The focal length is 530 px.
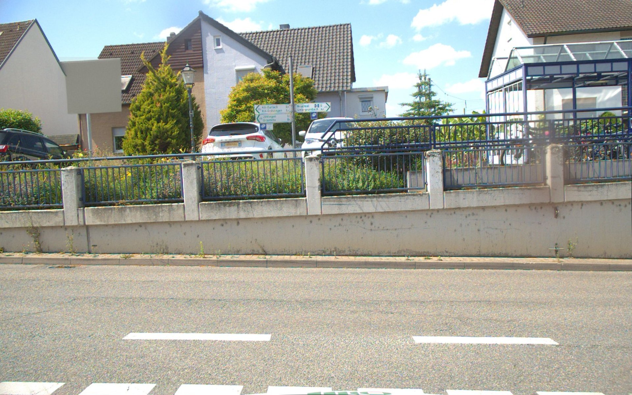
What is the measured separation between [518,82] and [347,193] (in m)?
8.28

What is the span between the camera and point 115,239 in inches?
442

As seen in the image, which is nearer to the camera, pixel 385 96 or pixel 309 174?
pixel 309 174

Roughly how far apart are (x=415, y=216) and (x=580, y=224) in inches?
140

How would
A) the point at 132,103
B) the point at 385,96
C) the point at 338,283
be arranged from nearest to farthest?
the point at 338,283 < the point at 132,103 < the point at 385,96

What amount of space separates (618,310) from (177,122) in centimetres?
2360

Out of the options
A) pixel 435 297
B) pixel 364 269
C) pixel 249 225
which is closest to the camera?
pixel 435 297

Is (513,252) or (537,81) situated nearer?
(513,252)

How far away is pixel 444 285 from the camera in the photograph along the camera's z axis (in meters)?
8.86

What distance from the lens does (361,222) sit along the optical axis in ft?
36.6

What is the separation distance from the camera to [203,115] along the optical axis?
104 feet

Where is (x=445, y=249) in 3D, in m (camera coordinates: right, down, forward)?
(2.64, 1.10, 11.24)

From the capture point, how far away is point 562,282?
9292mm

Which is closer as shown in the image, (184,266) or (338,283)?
(338,283)

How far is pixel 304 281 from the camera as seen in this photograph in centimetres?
899

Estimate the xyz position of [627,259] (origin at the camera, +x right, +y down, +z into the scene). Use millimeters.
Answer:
(6473, 1304, 11213)

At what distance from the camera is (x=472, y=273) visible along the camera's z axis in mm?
10083

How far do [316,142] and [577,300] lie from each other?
739cm

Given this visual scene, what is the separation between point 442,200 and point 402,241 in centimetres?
117

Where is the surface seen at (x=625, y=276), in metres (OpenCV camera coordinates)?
(5.73, 1.48, 10.02)

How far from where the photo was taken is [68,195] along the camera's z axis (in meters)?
11.1

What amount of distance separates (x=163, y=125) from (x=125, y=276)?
705 inches

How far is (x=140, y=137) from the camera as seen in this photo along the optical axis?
26.2 meters
